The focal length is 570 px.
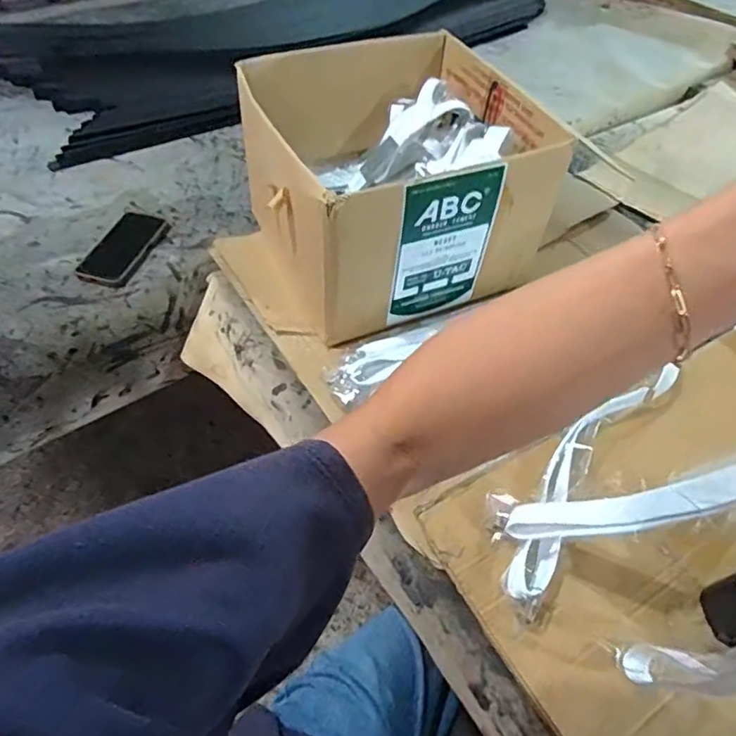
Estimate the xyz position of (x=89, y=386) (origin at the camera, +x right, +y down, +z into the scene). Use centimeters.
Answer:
(-42.9, 2.9, 87.2)

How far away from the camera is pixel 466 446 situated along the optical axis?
276 millimetres

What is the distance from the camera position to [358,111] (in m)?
0.92

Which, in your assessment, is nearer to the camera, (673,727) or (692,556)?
(673,727)

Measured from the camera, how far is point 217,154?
110.0 centimetres

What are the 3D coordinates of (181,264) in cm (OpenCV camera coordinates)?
(-29.4, -16.2, 89.0)

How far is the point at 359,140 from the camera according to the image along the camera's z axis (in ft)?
3.10

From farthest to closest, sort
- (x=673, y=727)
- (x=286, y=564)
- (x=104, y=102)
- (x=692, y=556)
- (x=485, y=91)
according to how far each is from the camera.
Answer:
(x=104, y=102)
(x=485, y=91)
(x=692, y=556)
(x=673, y=727)
(x=286, y=564)

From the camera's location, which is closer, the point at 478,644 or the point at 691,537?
the point at 478,644

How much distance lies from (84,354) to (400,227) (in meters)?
0.50

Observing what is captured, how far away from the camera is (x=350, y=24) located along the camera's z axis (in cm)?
152.7

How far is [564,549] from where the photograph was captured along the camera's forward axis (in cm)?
60.4

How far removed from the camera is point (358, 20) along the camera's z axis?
5.058 ft

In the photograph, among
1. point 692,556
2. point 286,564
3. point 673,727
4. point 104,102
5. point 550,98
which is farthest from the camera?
point 550,98

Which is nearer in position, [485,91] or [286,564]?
[286,564]

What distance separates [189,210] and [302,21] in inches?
35.42

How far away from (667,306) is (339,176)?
0.77 m

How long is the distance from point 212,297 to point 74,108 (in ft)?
2.06

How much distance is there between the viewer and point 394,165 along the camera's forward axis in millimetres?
883

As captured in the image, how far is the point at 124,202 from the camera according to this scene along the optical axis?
98.3cm

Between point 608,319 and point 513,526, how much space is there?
1.320ft

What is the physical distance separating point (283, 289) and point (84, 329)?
291 millimetres

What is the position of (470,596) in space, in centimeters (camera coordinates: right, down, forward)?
(10.6, 23.5, 58.3)
